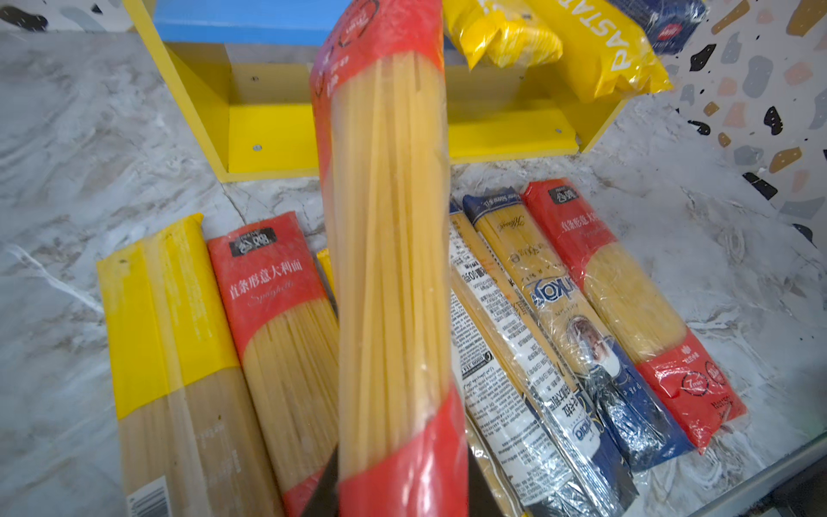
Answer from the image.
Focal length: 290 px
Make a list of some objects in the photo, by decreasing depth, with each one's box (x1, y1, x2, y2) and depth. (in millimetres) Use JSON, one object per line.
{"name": "yellow shelf", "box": [124, 0, 625, 182], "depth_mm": 360}
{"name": "dark blue package", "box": [608, 0, 707, 54], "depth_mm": 265}
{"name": "blue spaghetti package", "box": [463, 189, 693, 471], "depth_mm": 233}
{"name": "yellow spaghetti package", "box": [526, 0, 672, 102], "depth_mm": 223}
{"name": "yellow spaghetti package", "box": [443, 0, 563, 69], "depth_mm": 211}
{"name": "yellow spaghetti package", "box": [466, 413, 528, 517], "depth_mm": 203}
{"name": "blue spaghetti package", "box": [448, 204, 637, 517], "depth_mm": 197}
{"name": "yellow spaghetti package", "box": [98, 214, 284, 517], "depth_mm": 192}

